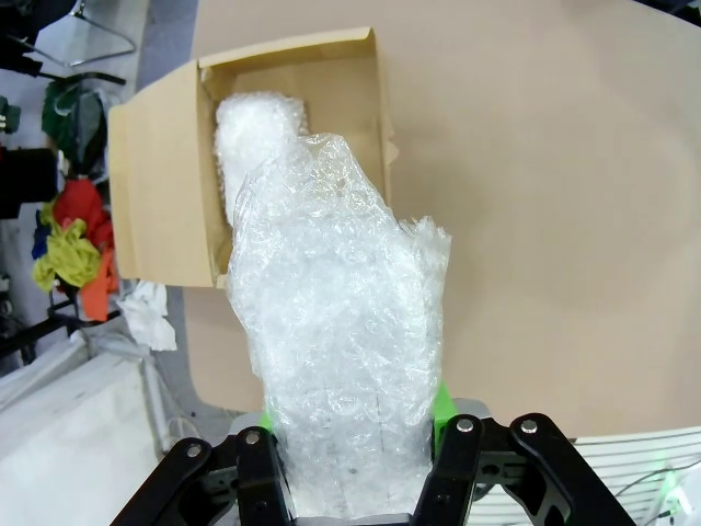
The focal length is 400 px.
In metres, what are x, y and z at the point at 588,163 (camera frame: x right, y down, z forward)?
(0.271, -0.122, 0.392)

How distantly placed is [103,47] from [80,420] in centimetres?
157.4

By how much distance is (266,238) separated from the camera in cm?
10.9

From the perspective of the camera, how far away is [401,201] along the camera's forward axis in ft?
1.427

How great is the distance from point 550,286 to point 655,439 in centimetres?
50.8

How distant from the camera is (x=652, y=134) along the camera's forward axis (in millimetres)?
368

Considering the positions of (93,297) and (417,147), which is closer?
(417,147)

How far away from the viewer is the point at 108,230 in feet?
4.297

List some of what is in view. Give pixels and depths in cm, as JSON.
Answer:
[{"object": "box", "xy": [165, 186], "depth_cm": 40.1}]

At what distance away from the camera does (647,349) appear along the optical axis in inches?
16.57

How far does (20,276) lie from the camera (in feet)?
5.431

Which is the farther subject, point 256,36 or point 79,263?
point 79,263

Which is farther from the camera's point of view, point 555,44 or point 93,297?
point 93,297

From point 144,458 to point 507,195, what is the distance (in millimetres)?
1828

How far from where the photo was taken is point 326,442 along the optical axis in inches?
4.40

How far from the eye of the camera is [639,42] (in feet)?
1.132

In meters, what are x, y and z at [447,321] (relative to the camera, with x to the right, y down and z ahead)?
(0.110, 0.061, 0.456)

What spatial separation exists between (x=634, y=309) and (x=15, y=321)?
2706 millimetres
